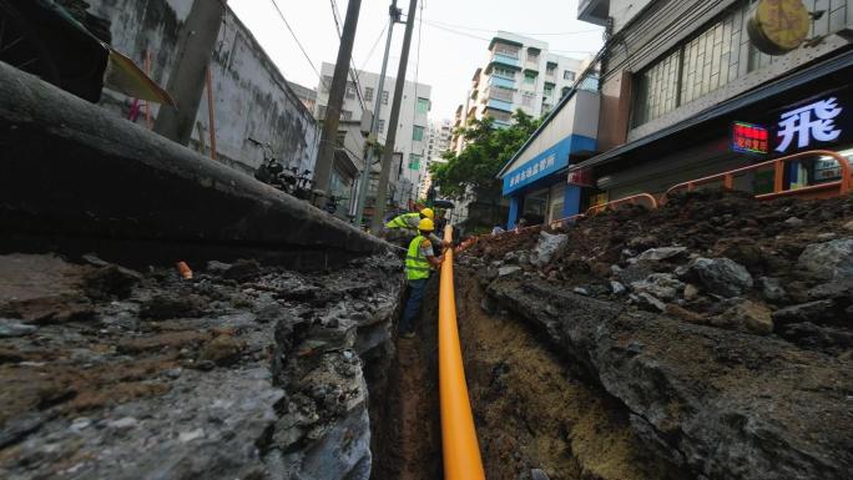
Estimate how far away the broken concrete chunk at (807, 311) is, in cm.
172.2
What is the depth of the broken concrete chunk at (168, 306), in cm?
128.3
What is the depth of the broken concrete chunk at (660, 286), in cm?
245.3
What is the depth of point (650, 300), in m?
2.308
